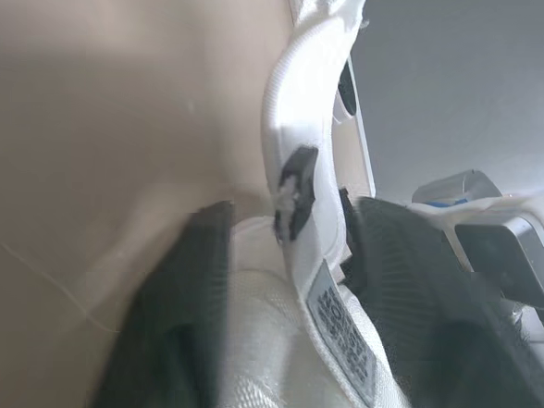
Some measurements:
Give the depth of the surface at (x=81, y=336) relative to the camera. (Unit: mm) Estimated at 78 mm.
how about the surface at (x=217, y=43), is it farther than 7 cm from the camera Yes.
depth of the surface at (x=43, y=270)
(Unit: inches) Roughly 2.9 in from the viewpoint.
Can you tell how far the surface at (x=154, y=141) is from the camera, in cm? Roughly 11.1 cm from the viewpoint.
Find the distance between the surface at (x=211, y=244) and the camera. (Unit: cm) I'd say 7.4 cm.
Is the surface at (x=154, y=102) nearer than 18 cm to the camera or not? Yes.
